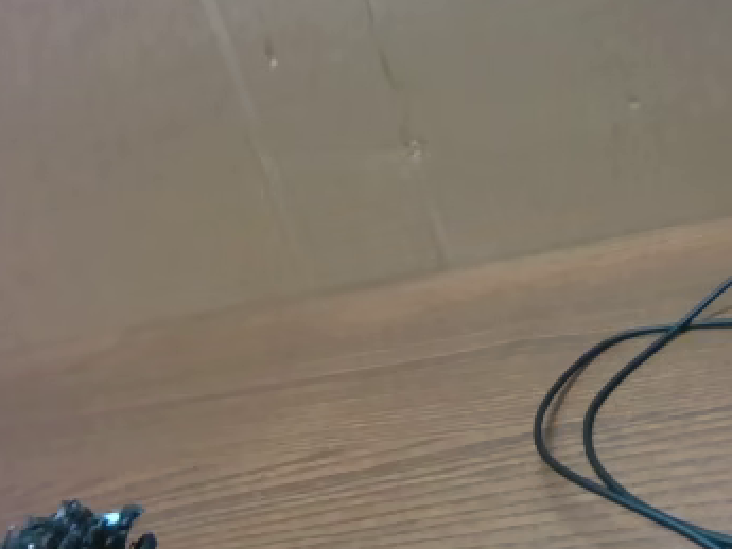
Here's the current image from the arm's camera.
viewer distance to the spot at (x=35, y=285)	32 inches
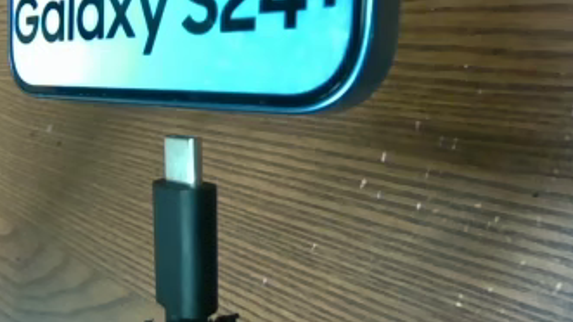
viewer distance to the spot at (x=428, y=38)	7 inches
